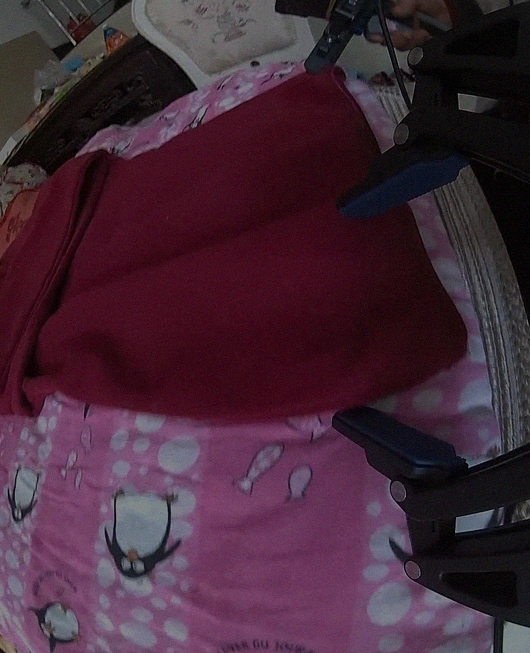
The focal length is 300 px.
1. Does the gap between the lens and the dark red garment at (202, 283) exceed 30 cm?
nope
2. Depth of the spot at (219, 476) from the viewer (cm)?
12.0
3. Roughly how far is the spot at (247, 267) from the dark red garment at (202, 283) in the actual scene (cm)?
2.6
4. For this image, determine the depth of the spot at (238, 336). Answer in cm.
13.8
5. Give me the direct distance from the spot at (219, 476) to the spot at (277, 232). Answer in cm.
12.1
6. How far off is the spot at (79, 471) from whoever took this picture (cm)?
14.9
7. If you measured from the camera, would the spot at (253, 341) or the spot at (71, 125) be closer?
spot at (253, 341)
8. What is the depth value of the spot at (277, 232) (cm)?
14.8
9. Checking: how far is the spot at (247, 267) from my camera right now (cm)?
14.6
